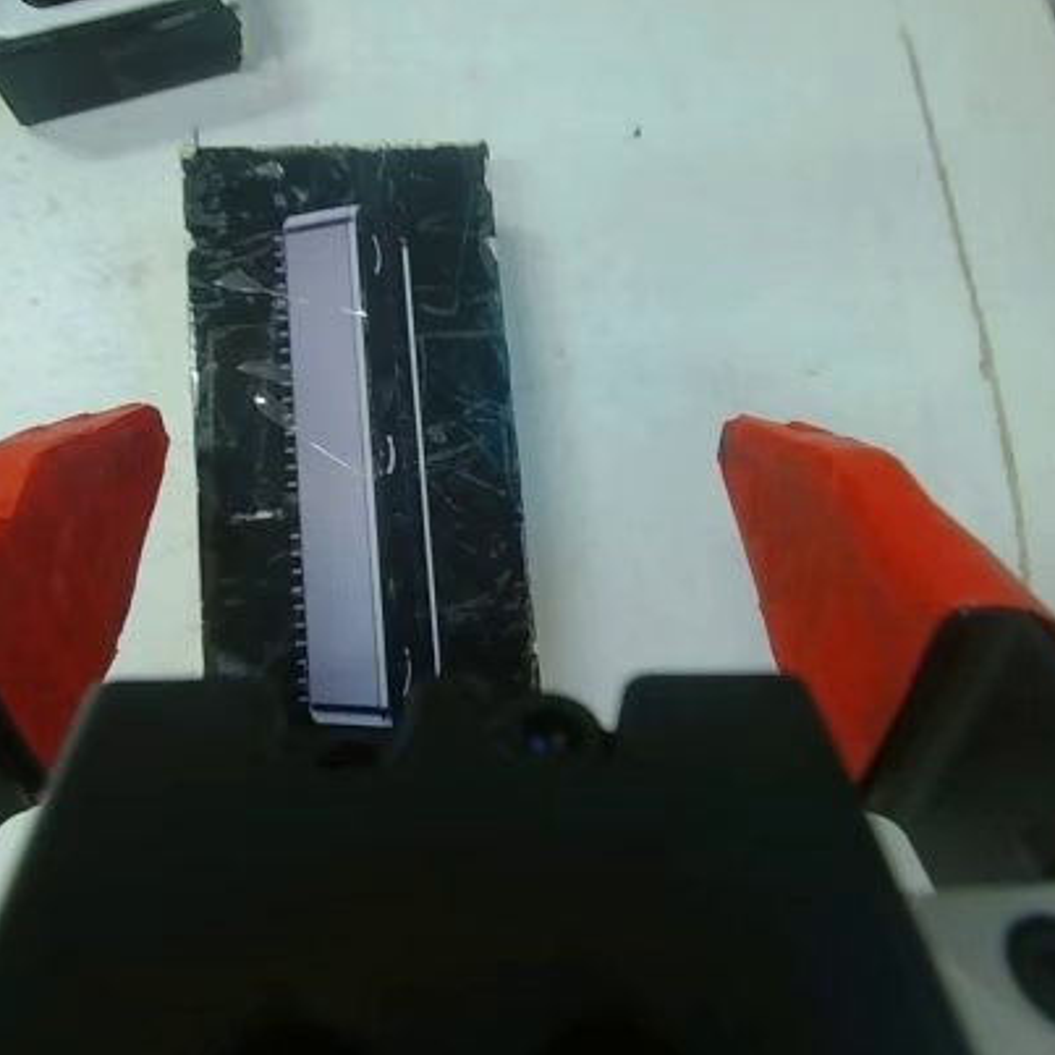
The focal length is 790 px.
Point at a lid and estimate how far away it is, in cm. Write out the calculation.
Pixel: (344, 454)
Edge pixels: (202, 440), (514, 426)
Span in the image = sqrt((514 - 202)**2 + (440 - 426)**2) = 312 px
Actual span ~ 5.2 cm
Distance = focal length * actual span / span in the image = 790 * 5.2 / 312 = 13.2 cm
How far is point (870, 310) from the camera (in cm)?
18.0
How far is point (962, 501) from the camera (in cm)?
17.5
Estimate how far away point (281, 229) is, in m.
0.136
